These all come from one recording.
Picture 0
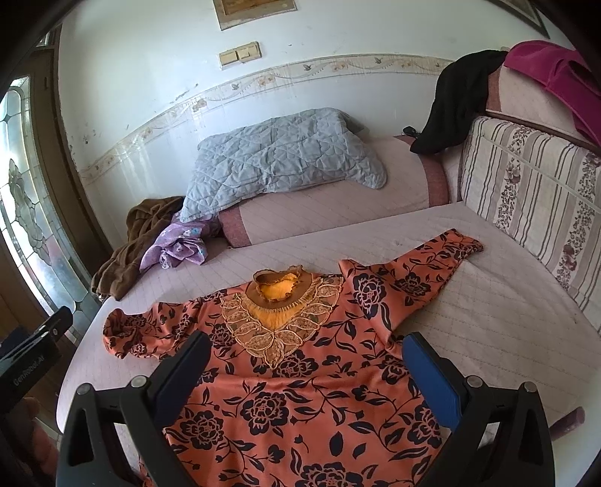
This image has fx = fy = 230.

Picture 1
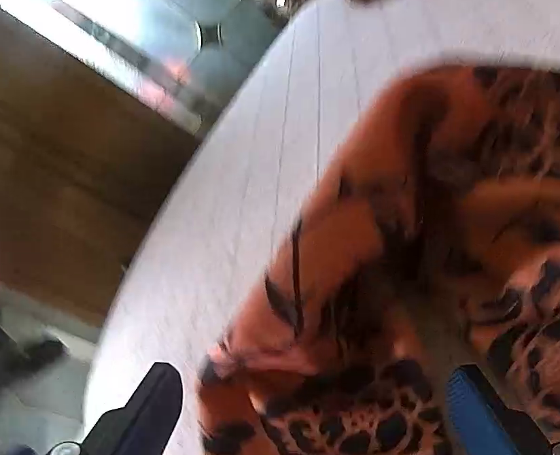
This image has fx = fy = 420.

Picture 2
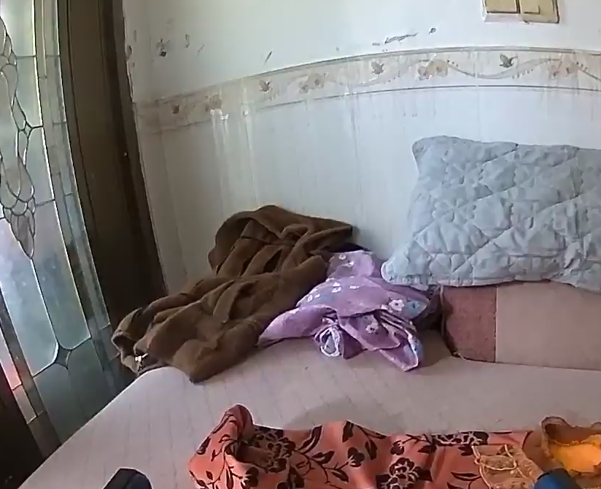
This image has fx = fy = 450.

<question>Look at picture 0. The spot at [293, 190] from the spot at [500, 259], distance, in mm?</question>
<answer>Looks like 567 mm.</answer>
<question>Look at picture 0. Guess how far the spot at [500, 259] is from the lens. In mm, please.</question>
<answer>Looks like 382 mm.</answer>
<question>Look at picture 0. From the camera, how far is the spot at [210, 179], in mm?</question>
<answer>Estimated at 610 mm.</answer>
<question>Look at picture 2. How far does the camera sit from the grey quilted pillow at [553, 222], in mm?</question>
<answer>Roughly 630 mm.</answer>
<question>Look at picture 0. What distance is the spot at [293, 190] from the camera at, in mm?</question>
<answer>About 617 mm from the camera.</answer>
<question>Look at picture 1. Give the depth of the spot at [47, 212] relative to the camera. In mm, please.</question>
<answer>642 mm, roughly.</answer>
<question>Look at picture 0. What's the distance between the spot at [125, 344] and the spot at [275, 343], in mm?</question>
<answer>About 323 mm.</answer>
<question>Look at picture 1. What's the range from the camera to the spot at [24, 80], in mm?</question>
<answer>Roughly 549 mm.</answer>
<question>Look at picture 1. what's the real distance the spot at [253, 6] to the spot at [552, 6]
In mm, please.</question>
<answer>~657 mm</answer>
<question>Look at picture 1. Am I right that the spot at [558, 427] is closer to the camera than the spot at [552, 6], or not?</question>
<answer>yes</answer>
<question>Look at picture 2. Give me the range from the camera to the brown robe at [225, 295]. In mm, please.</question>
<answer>Depth: 817 mm.</answer>
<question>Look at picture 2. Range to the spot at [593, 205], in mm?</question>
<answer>The camera is 630 mm from the spot at [593, 205].</answer>
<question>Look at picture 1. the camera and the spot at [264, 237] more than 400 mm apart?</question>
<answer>no</answer>
